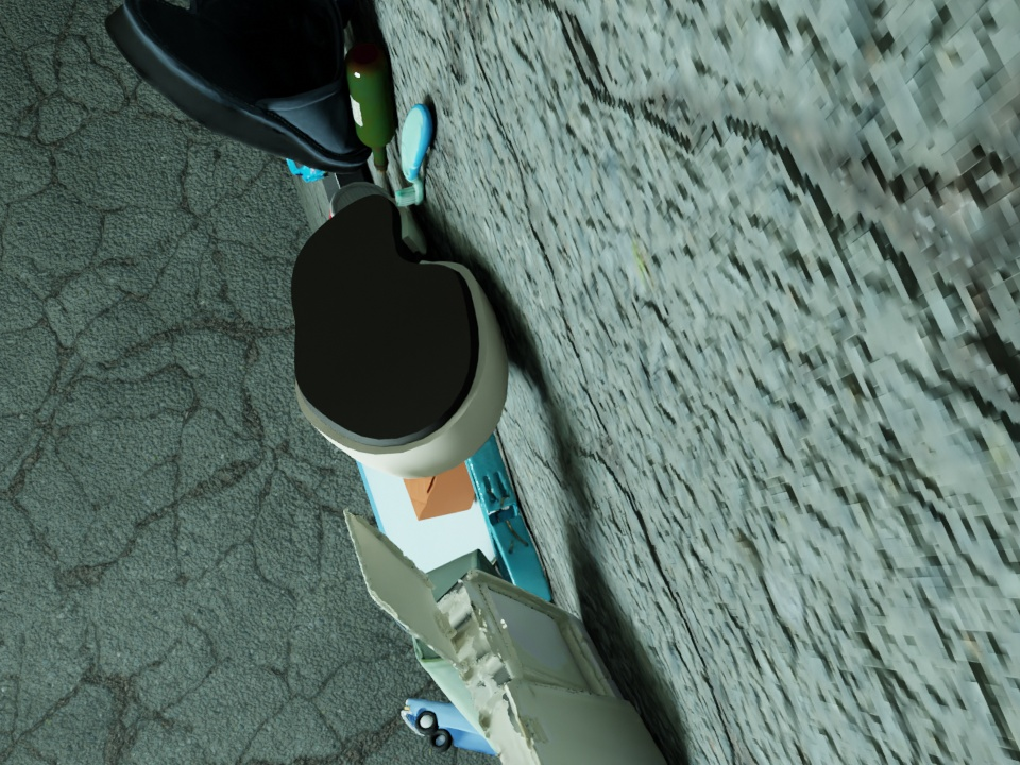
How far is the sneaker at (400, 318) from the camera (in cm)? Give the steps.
Edge pixels: (388, 198), (390, 474)
Real size parallel to the image plane ≈ 16.2 cm
Apparent size = √((390 − 388)² + (474 − 198)²) = 276 px
Focal length ≈ 970 px
Depth = focal length × real size ÷ apparent size = 970 × 16.2 ÷ 276 = 56.9 cm
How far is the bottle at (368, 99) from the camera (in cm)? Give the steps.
Edge pixels: (364, 42), (384, 171)
Real size parallel to the image plane ≈ 8.0 cm
Apparent size = √((384 − 364)² + (171 − 42)²) = 131 px
Depth = focal length × real size ÷ apparent size = 970 × 8.0 ÷ 131 = 59.2 cm
